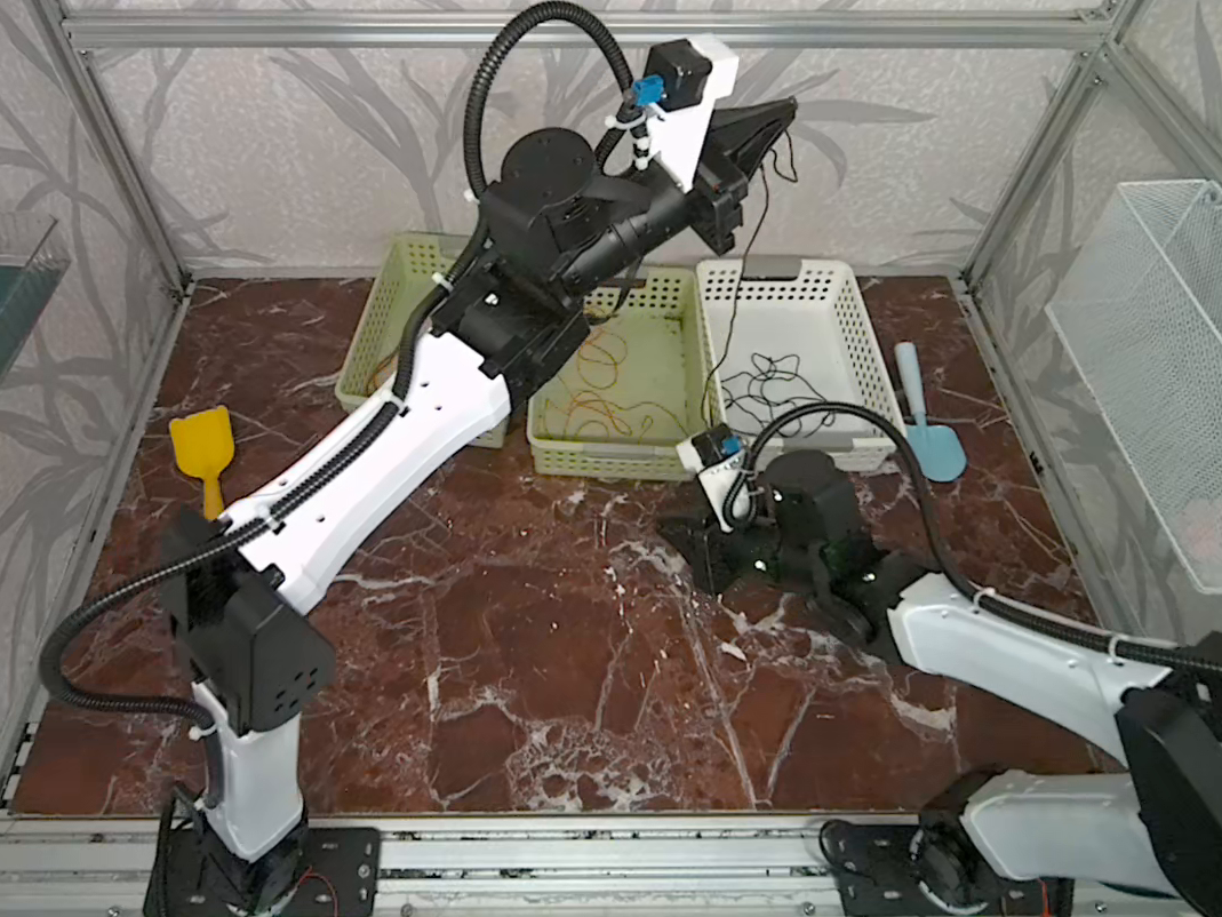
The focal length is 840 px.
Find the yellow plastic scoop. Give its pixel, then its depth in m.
(205, 441), 1.043 m
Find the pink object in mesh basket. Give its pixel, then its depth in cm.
(1208, 528), 74.3 cm
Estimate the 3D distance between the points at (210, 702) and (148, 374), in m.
0.760
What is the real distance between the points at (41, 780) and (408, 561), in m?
0.400
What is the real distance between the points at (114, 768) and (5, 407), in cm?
39.2
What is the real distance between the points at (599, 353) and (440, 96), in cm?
39.3
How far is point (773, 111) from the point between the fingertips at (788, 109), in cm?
2.1
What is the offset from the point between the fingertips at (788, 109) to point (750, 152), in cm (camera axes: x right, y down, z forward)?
-2.5, 2.9, 0.6
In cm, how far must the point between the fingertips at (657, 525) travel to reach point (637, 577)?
10.5
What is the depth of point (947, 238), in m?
1.236
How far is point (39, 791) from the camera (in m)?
0.800
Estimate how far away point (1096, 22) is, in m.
0.954
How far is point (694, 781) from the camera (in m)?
0.808
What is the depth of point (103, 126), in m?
1.038
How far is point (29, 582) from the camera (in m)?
0.935
